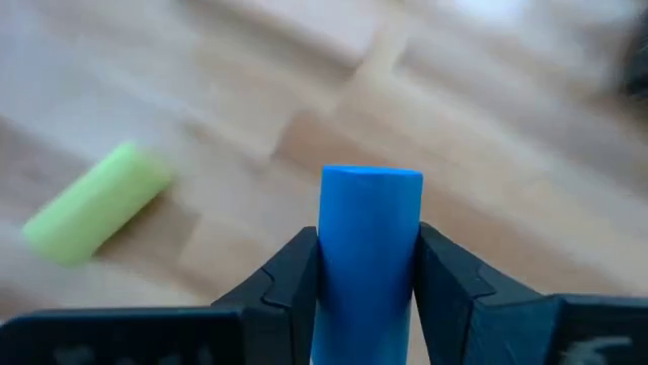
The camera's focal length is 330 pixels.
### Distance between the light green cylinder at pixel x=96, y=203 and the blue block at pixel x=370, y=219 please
139 mm.

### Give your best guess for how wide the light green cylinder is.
31 mm.

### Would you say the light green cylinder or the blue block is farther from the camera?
The light green cylinder.

